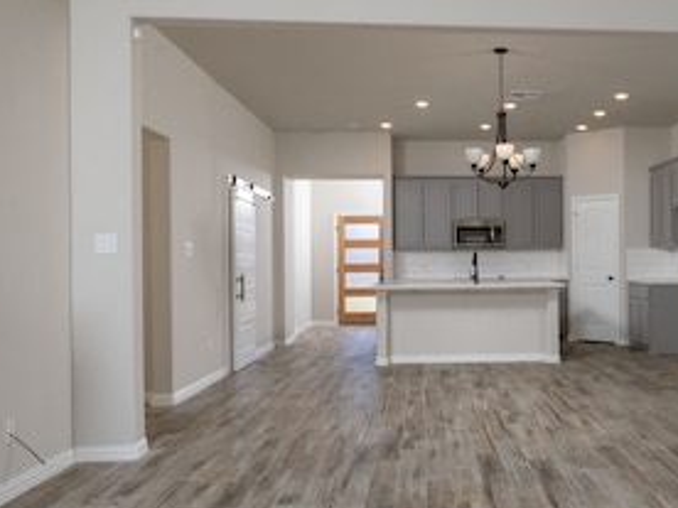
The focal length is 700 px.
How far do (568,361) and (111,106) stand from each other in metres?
5.40

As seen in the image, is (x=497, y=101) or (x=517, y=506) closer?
(x=517, y=506)

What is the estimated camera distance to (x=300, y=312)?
12.1 m

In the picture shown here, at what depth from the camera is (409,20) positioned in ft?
14.2

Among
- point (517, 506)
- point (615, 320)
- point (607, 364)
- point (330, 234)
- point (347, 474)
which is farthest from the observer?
point (330, 234)

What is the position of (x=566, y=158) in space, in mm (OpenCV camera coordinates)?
(3285, -1368, 9721)

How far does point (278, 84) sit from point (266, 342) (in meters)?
3.45

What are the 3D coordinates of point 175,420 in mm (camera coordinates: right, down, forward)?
(-1159, 1259, 5427)

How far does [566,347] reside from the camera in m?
8.82

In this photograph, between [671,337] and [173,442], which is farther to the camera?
[671,337]

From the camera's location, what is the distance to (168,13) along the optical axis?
176 inches

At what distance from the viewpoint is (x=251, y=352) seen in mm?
8391

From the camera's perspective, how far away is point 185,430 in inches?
200

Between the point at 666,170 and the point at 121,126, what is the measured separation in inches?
255

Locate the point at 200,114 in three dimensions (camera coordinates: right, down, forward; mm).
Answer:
(-1192, -1254, 6901)

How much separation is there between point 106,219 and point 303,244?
318 inches

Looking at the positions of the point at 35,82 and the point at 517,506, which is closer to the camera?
the point at 517,506

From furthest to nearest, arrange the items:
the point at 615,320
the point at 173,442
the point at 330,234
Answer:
the point at 330,234
the point at 615,320
the point at 173,442

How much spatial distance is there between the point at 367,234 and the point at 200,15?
887 cm

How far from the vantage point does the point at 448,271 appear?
400 inches

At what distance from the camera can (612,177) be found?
29.6ft

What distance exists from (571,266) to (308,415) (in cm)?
555

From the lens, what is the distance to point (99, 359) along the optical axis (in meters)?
4.38
